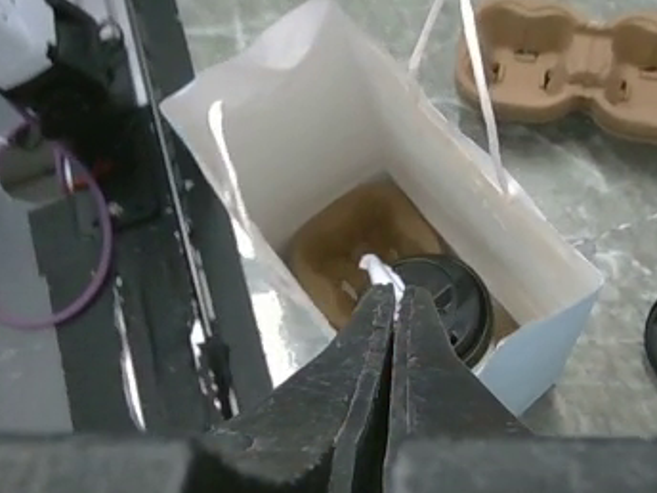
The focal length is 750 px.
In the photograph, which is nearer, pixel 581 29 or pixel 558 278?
pixel 558 278

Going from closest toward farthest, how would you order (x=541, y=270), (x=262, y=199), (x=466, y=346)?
1. (x=541, y=270)
2. (x=466, y=346)
3. (x=262, y=199)

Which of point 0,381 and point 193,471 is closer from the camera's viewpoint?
point 193,471

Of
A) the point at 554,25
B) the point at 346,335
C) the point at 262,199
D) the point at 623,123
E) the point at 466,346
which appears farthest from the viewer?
the point at 554,25

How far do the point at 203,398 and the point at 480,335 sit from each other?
26.8cm

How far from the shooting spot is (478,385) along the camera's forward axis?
0.092 meters

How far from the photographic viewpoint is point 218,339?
63.8cm

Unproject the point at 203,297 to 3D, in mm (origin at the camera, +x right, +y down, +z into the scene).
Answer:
(-103, 42, 653)

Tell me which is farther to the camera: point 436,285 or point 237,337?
point 237,337

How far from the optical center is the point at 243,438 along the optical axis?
0.079 metres

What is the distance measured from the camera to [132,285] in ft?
2.183

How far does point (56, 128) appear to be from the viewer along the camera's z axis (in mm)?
639

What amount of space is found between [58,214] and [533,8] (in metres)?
0.453

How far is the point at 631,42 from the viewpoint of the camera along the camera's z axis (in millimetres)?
588

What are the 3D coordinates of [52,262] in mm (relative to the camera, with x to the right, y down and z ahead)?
(-236, 13, 687)

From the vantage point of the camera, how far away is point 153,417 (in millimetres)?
624

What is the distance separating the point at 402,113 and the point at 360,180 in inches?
6.11

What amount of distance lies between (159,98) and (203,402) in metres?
0.291

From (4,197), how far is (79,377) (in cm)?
19.1

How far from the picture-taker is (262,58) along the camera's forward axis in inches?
15.94

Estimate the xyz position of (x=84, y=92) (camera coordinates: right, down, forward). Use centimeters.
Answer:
(-18.8, -12.1, 60.9)

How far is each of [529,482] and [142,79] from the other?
74.8 cm

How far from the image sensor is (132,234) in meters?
0.683
